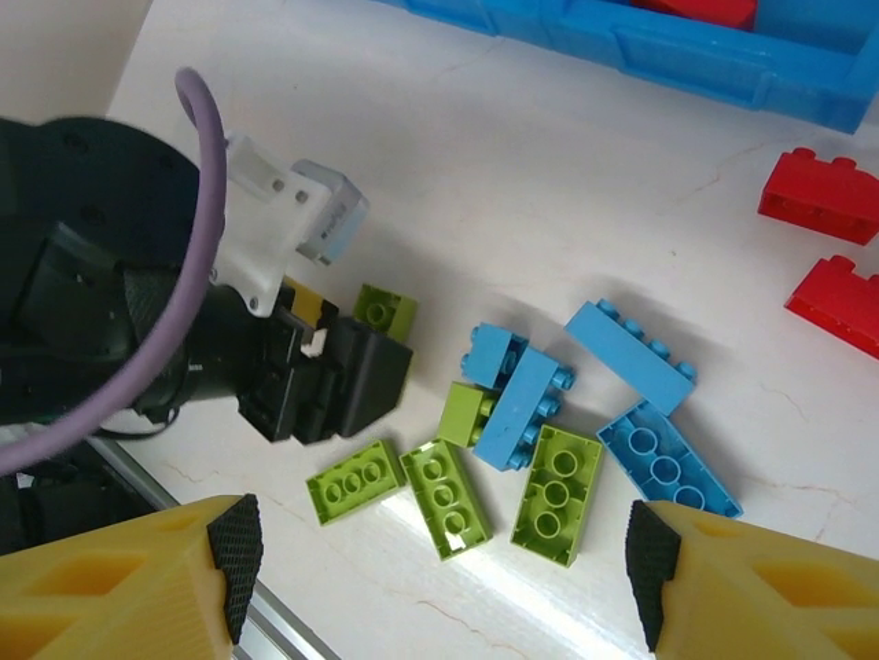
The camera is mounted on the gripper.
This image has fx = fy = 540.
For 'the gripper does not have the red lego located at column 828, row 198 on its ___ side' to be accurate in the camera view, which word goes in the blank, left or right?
left
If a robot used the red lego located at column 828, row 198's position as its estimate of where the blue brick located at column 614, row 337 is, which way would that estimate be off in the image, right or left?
right
